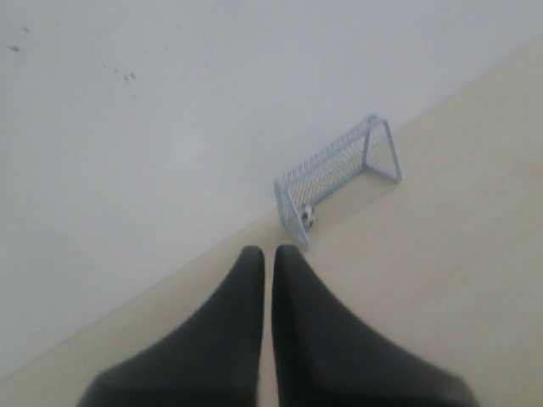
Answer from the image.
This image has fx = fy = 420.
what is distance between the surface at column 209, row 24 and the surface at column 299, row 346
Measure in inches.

23.3

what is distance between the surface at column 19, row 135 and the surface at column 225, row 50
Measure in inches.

11.9

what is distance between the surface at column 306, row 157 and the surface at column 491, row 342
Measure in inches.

16.5

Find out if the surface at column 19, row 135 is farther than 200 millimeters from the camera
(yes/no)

Yes.

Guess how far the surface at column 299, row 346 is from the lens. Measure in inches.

2.6

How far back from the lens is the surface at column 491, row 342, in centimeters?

43.9

